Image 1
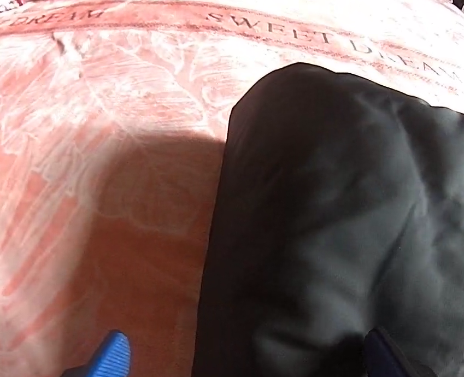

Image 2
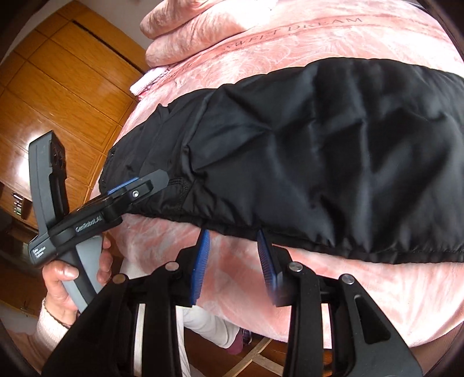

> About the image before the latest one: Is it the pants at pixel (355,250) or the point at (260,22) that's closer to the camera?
the pants at pixel (355,250)
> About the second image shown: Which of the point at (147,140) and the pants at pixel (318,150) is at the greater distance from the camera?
the point at (147,140)
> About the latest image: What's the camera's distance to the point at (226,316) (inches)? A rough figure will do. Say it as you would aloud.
five inches
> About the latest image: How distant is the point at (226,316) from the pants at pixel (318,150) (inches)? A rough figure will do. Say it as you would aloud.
six inches
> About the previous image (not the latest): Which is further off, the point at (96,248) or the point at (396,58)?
the point at (396,58)
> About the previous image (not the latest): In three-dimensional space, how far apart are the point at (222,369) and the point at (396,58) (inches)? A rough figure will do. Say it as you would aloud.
twenty inches
